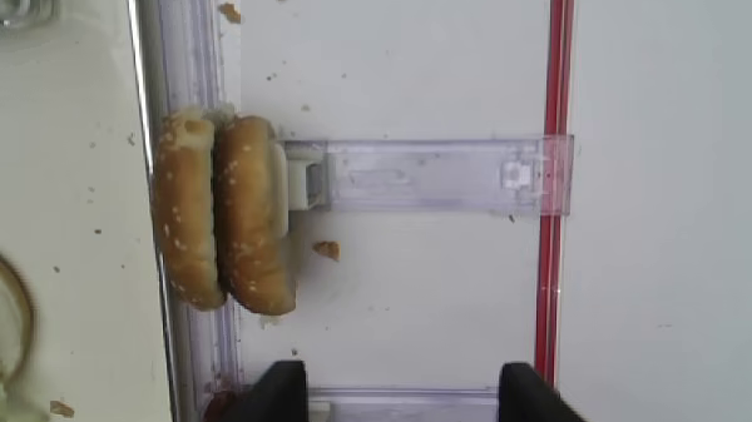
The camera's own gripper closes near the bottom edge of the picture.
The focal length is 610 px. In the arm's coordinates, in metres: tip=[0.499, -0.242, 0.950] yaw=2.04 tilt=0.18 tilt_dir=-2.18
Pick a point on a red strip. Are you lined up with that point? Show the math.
Red strip: at (560, 6)
Spot straight below the gripper: (432, 225)
Error right in the image ≈ 0.056 m
Error up in the image ≈ 0.101 m
Image right, in the arm's axes = (cos(yaw), sin(yaw)) = (cos(2.04), sin(2.04)) = (-0.452, 0.892)
Image up, in the arm's axes = (-sin(yaw), cos(yaw)) = (-0.892, -0.452)
Move = error right · image right + error up · image up = 0.056 · (-0.452, 0.892) + 0.101 · (-0.892, -0.452) = (-0.115, 0.004) m
Goal = tip + move = (0.499, -0.242) + (-0.115, 0.004) = (0.384, -0.238) m
Distance to move = √((-0.115)² + 0.004²) = 0.115 m
Lined up (within 0.02 m)? 0.115 ≥ 0.02, so no
